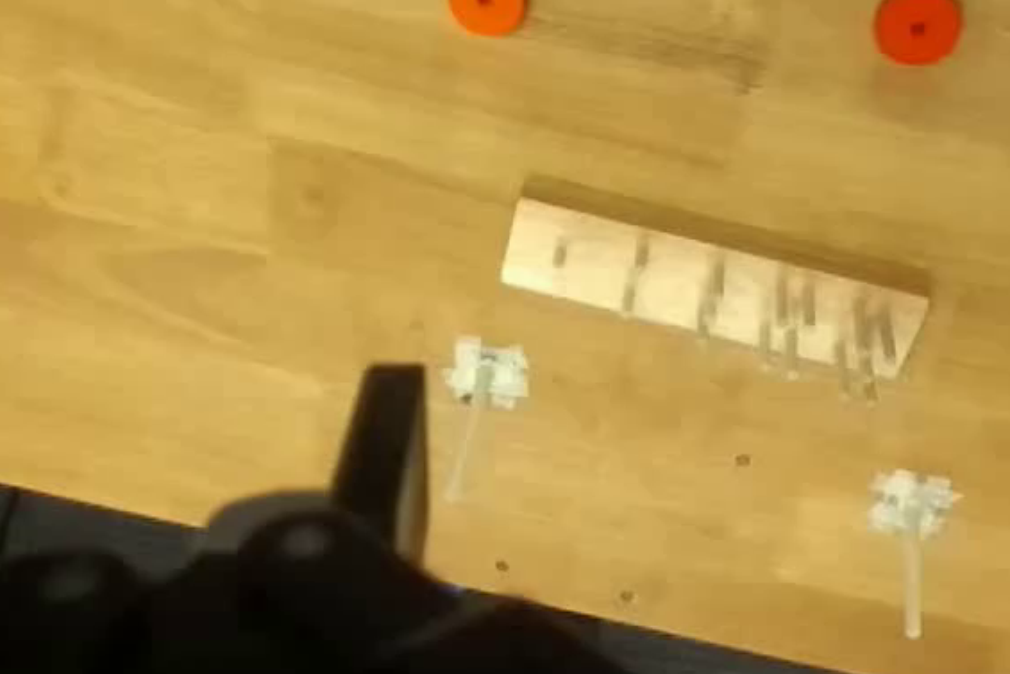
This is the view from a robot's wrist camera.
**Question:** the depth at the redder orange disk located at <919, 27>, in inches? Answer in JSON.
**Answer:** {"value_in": 23.4}

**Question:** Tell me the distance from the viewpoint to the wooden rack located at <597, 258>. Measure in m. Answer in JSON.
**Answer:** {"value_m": 0.678}

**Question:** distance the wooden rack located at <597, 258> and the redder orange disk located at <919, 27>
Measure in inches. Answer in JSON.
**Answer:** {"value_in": 7.7}

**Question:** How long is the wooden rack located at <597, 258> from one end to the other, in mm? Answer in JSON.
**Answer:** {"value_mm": 215}

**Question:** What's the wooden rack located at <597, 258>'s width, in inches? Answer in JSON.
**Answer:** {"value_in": 2.0}

